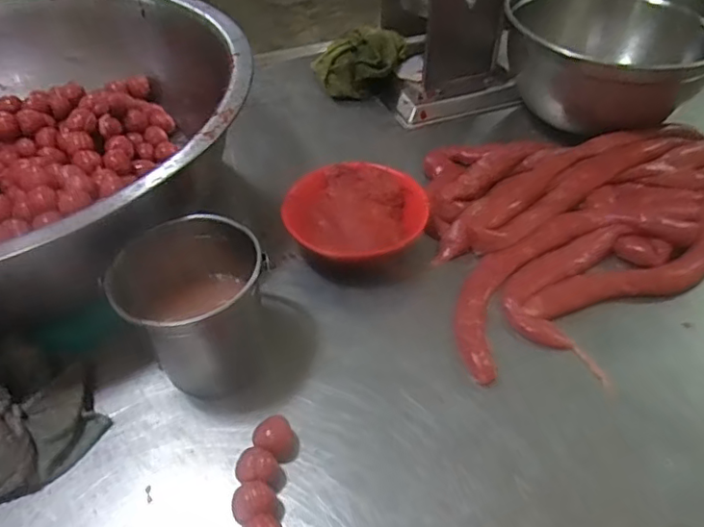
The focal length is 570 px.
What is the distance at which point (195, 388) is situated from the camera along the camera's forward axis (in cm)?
55.7

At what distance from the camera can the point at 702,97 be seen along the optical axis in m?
0.906

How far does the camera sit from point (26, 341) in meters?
0.584

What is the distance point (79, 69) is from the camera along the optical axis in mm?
931

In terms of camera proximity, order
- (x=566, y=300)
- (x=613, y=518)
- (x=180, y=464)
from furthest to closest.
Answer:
(x=566, y=300) > (x=180, y=464) > (x=613, y=518)

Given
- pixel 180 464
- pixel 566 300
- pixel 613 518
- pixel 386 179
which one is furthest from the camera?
pixel 386 179

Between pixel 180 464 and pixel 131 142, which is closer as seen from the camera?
pixel 180 464

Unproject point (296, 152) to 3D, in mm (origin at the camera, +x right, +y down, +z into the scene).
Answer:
(-83, -166, 845)

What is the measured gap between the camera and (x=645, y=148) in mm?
773

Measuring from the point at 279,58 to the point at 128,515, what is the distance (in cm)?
82.1

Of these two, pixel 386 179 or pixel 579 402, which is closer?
pixel 579 402

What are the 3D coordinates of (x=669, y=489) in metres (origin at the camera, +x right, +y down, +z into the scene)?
(0.276, 0.196, 0.492)

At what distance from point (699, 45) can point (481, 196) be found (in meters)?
0.418

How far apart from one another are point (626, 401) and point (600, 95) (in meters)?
0.405

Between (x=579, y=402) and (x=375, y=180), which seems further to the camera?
(x=375, y=180)

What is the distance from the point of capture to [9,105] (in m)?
0.822

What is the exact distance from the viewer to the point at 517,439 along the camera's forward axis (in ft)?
1.702

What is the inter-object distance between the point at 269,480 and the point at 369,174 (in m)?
0.389

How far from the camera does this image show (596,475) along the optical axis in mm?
498

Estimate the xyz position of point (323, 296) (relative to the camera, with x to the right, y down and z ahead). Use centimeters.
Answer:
(-3.4, 3.9, 66.2)

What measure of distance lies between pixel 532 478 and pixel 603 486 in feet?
0.199

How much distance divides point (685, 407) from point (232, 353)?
43.9 cm

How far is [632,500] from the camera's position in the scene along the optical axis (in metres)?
0.484
